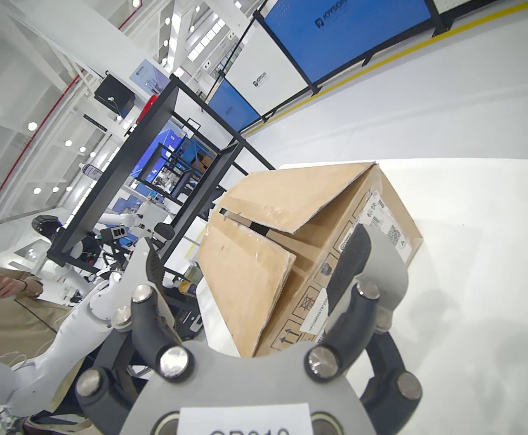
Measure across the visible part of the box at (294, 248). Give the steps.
Physical size ≈ 26.9 cm
Opposite edges: (213, 297), (394, 190)
Apparent size = √((394 - 213)² + (297 - 190)²) = 210 px
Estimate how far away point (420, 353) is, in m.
0.218
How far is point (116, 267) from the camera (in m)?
0.490
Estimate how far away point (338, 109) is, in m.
2.053
